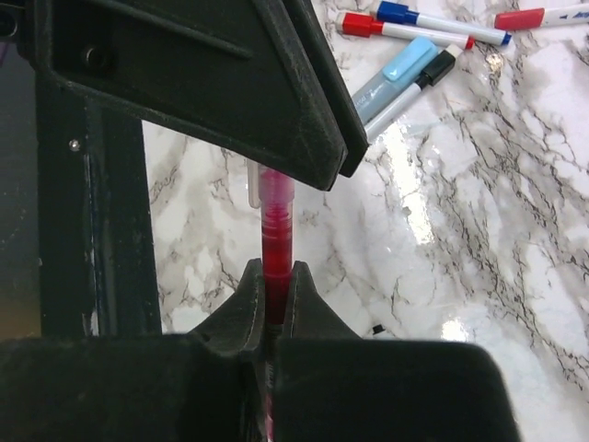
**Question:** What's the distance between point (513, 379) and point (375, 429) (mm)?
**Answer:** 259 mm

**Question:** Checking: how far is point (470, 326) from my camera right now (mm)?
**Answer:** 245 mm

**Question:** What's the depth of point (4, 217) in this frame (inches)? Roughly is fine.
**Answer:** 14 in

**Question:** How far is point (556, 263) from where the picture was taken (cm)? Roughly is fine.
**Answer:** 24 cm

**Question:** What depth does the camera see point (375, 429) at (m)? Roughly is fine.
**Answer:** 0.03 m

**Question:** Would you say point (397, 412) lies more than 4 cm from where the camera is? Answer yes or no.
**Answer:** No

